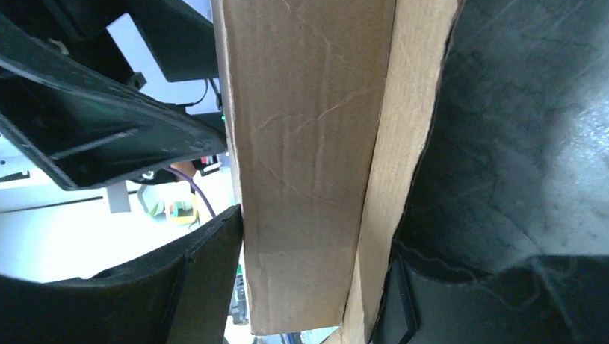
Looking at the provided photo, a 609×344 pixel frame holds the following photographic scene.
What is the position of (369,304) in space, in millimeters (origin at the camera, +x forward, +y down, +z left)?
(114, 47, -23)

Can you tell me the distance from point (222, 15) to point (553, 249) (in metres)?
0.096

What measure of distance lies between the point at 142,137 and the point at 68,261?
11.887 feet

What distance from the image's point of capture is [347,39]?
0.277ft

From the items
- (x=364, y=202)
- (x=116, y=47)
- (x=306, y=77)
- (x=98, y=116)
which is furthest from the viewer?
(x=116, y=47)

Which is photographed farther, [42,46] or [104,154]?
[104,154]

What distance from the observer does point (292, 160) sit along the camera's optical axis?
105 millimetres

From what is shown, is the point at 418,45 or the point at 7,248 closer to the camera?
the point at 418,45

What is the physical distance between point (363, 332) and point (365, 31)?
10.5 centimetres

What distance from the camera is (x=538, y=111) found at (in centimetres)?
6.9

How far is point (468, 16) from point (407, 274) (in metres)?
0.068

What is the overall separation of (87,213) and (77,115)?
358.8 cm

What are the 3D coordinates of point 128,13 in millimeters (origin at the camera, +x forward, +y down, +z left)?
(211, -103, 113)

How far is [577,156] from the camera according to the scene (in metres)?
0.063

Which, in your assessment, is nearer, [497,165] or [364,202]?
[497,165]

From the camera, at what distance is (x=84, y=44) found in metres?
0.194

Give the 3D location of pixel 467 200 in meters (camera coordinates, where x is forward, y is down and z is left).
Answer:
(0.093, 0.008, -0.048)

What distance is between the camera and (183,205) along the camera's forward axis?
3233mm

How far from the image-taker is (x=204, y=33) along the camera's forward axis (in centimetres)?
21.2

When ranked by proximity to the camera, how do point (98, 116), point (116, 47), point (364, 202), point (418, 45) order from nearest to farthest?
point (418, 45)
point (364, 202)
point (98, 116)
point (116, 47)

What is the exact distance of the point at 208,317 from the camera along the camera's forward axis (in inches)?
3.91

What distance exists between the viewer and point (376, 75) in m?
0.090

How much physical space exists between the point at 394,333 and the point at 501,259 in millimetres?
35
